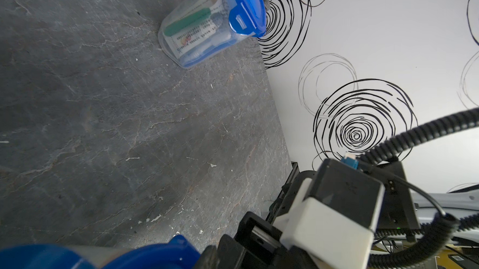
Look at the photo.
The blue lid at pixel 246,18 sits 23 centimeters from the gripper's fingertips.
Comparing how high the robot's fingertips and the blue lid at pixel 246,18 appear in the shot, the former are lower.
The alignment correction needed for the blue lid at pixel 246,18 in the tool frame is 1 centimeter left and 12 centimeters up.
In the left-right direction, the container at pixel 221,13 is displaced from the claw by 4 centimeters left.
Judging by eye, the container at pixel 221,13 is 22 centimeters from the camera.
